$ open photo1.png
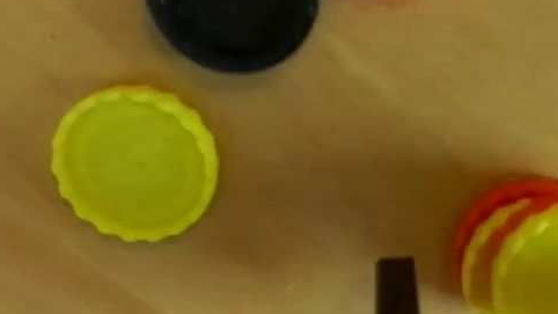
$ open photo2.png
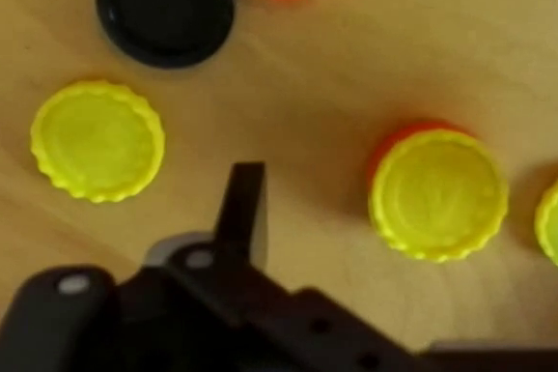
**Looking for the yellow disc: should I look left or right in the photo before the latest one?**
left

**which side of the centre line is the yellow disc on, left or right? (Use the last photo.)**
left

